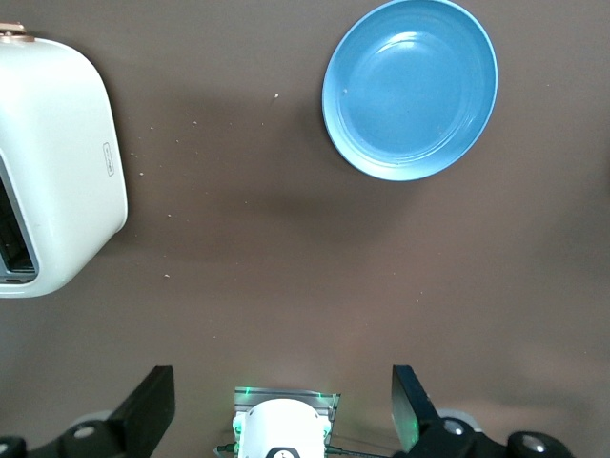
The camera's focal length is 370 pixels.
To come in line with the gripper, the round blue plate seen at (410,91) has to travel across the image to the left.
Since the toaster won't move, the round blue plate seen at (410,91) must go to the left in the image to meet it.
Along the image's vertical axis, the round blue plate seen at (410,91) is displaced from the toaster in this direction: up.
